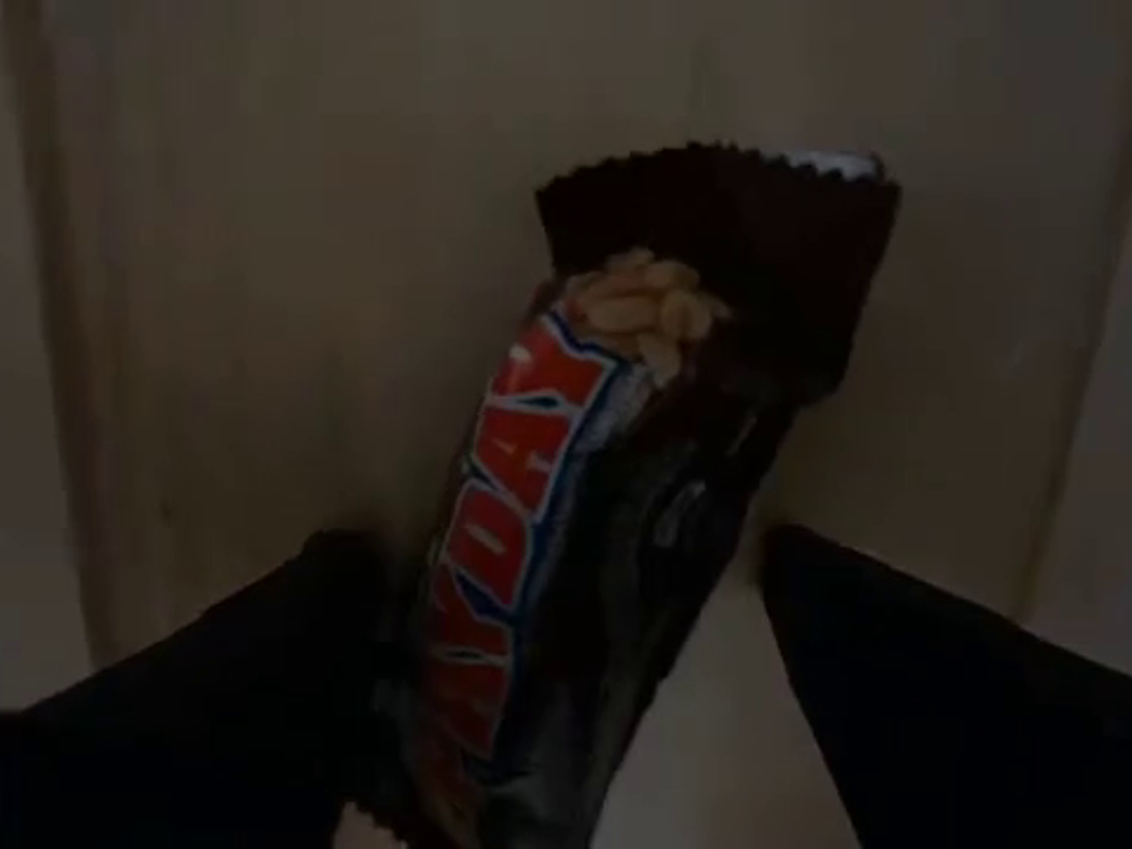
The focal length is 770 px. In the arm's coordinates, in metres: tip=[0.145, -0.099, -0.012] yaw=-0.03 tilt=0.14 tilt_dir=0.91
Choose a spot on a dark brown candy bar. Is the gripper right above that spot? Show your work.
Dark brown candy bar: pixel (619, 449)
Going straight down, the gripper lands at: (587, 564)
Offset right in the picture ≈ -0.002 m
Offset up in the picture ≈ 0.024 m
Picture right, in the arm's axes = (cos(yaw), sin(yaw)) = (cos(-0.03), sin(-0.03)) = (1.000, -0.030)
Picture up, in the arm's axes = (-sin(yaw), cos(yaw)) = (0.030, 1.000)
Move = offset right × picture right + offset up × picture up = -0.002 × (1.000, -0.030) + 0.024 × (0.030, 1.000) = (-0.001, 0.024) m
Target = tip + move = (0.145, -0.099) + (-0.001, 0.024) = (0.144, -0.075) m
Length of the move = √((-0.001)² + 0.024²) = 0.024 m
Lined up (within 0.02 m)? 0.024 ≥ 0.02, so no
